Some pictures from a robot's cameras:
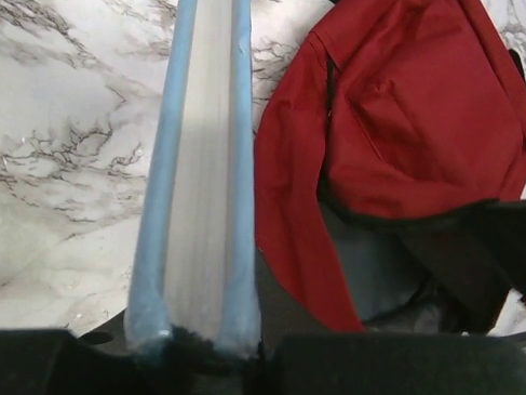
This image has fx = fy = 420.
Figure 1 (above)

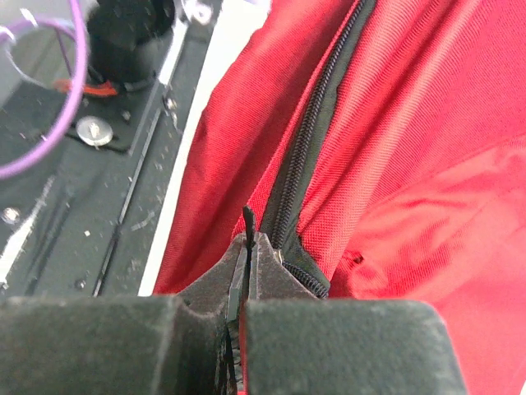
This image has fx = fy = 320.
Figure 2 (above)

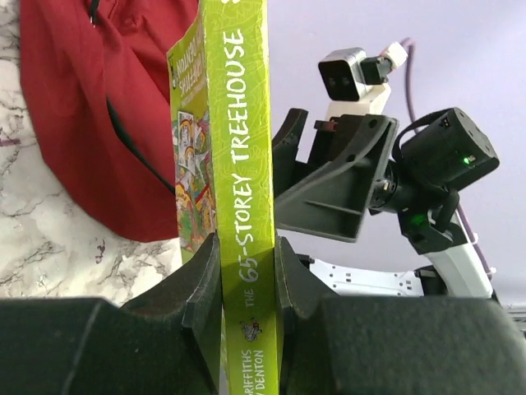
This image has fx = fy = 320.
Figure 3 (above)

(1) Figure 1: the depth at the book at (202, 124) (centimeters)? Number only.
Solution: 8.8
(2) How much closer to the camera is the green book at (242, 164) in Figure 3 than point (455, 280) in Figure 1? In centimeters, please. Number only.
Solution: 24.4
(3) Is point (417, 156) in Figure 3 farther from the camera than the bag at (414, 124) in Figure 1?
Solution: No
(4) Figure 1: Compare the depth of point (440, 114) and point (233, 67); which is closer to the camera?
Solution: point (233, 67)
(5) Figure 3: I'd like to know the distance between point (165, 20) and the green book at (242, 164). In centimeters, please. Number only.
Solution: 34.5
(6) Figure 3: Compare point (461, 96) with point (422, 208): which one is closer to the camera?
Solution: point (422, 208)
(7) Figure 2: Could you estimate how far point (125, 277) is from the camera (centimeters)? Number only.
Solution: 26.7
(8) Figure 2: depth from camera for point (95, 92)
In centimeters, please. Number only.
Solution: 32.2
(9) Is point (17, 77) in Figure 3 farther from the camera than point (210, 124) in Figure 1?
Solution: Yes
